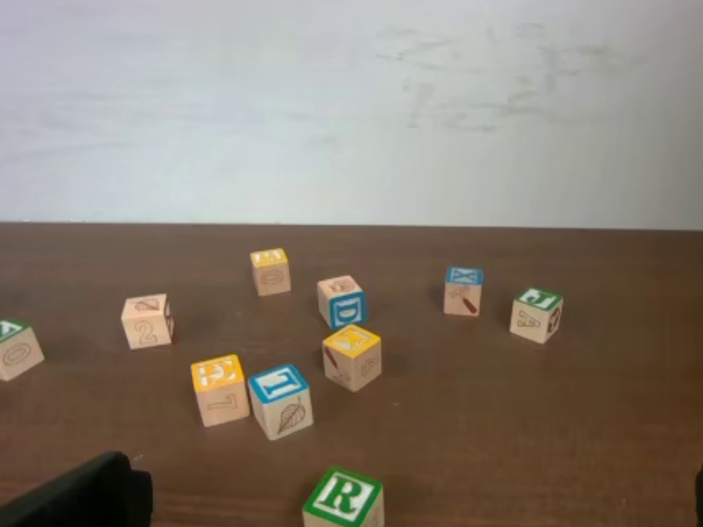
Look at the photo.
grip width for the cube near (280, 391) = 4 cm
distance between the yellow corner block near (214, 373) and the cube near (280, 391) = 5 cm
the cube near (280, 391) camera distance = 33 cm
